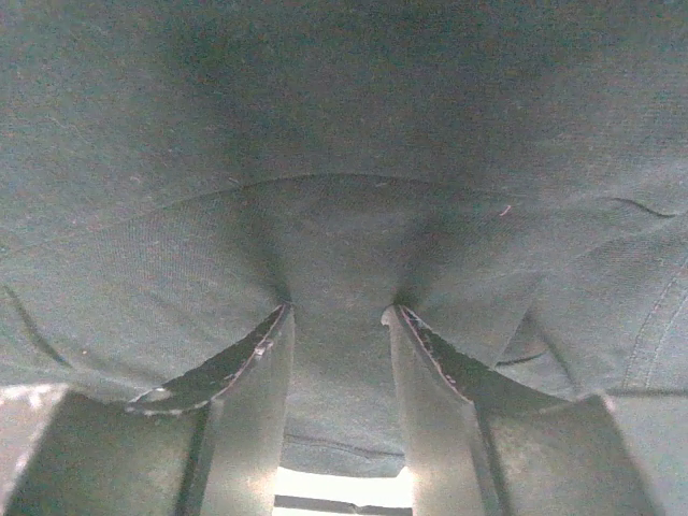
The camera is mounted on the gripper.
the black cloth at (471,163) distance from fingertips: 6.9 centimeters
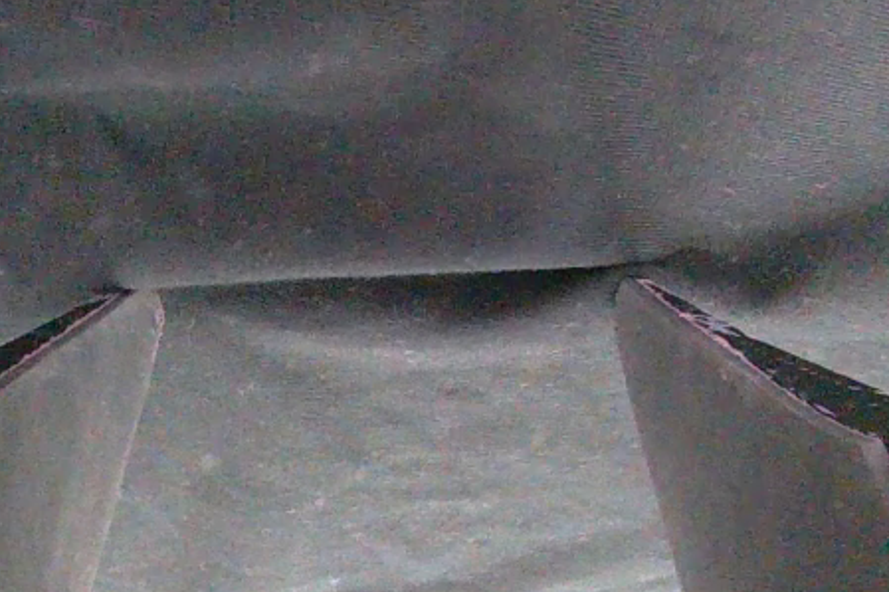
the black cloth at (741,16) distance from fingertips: 7.8 centimeters
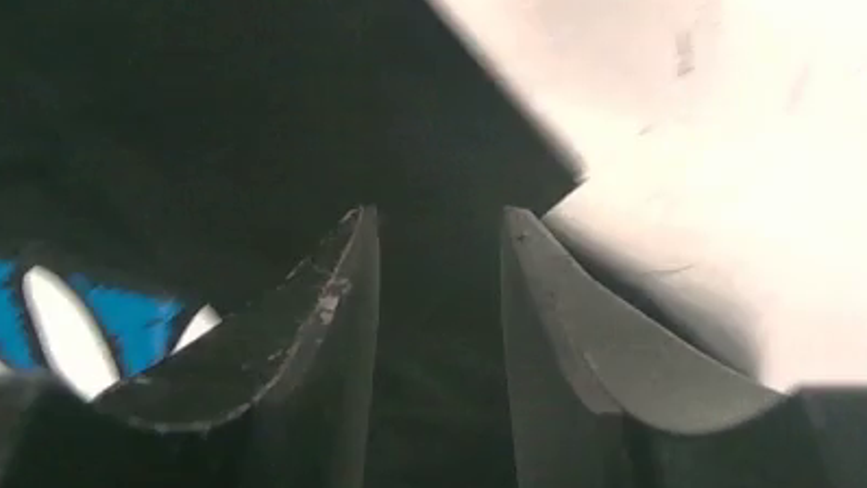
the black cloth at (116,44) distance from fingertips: 15.1 centimeters
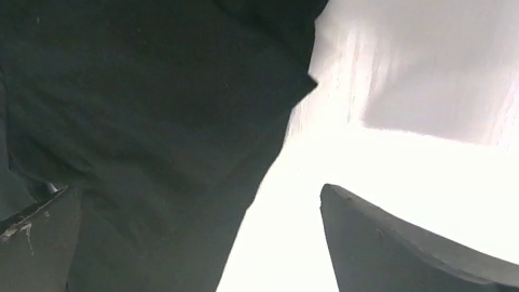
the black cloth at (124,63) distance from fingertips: 9.6 centimeters
